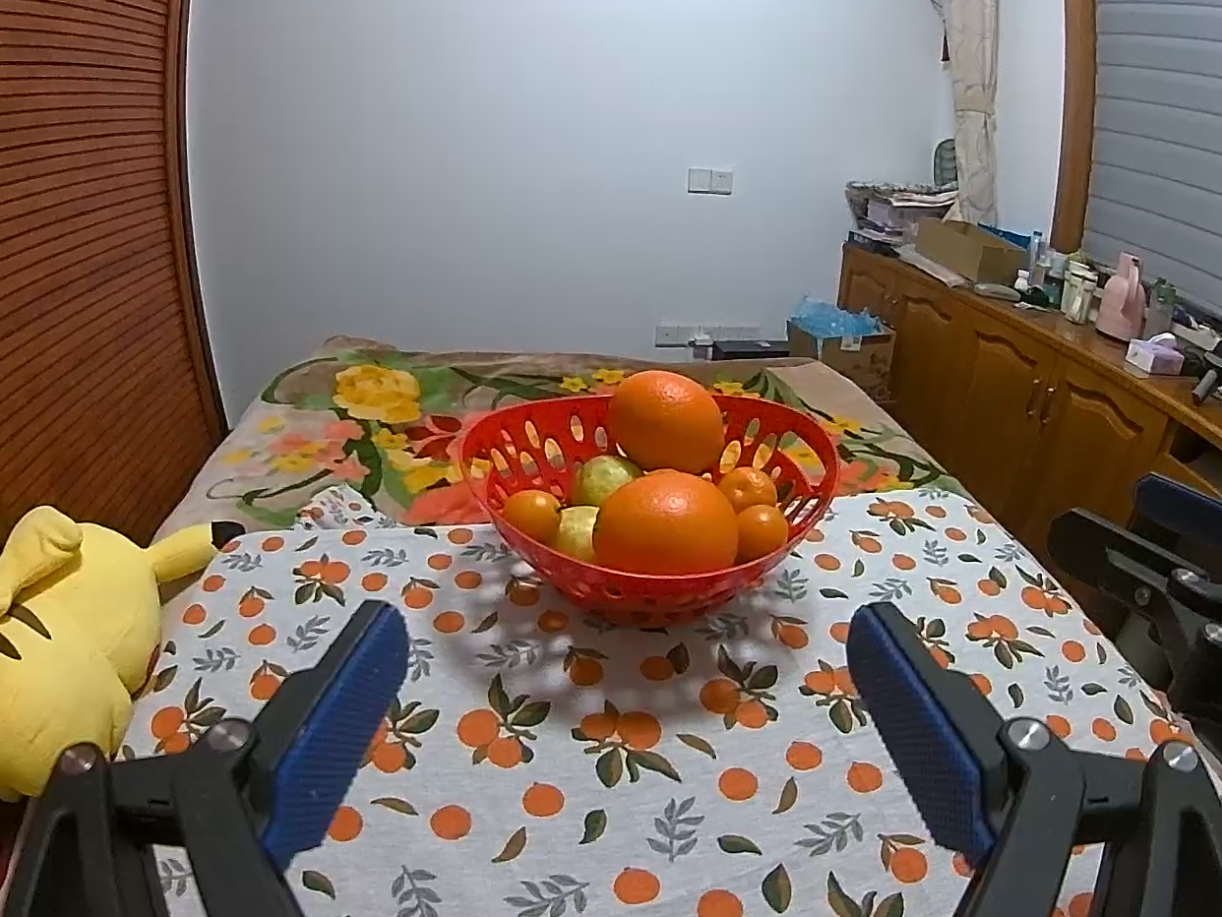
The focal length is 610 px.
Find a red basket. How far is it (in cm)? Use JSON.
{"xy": [534, 443], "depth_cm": 46.8}
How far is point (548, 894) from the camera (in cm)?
21.9
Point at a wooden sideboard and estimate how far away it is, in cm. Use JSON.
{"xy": [1031, 407], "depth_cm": 136.6}
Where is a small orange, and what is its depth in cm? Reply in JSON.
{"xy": [528, 510], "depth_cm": 36.7}
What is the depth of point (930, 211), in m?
1.925
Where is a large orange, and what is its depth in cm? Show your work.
Pixel: (665, 523)
Endpoints: (597, 521), (735, 521)
Span in pixels = 735 - 597 = 138 px
Real span ~ 7.8 cm
Depth = focal length * real span / span in pixels = 610 * 7.8 / 138 = 34.5 cm
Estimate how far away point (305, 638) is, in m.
0.349
